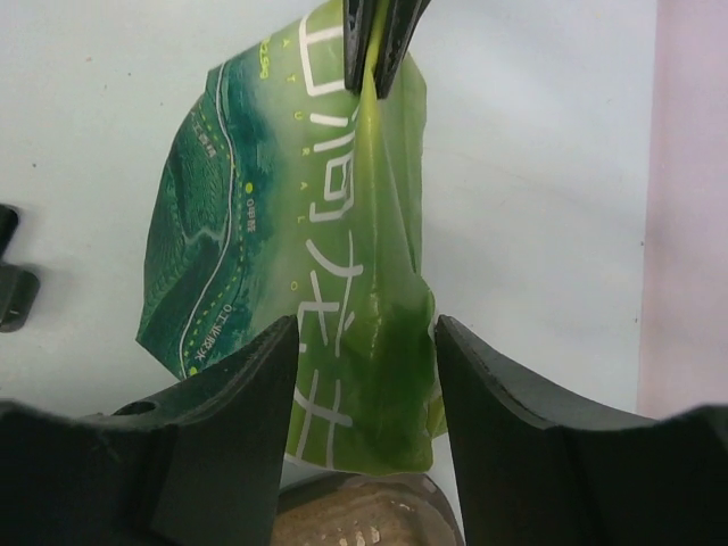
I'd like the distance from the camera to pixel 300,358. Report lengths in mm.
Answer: 166mm
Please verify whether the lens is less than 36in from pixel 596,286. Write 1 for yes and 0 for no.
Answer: 1
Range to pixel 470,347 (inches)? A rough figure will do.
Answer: 4in
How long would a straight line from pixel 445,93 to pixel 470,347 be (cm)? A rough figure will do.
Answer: 36cm
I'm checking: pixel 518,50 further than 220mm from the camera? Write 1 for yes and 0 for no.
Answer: 1
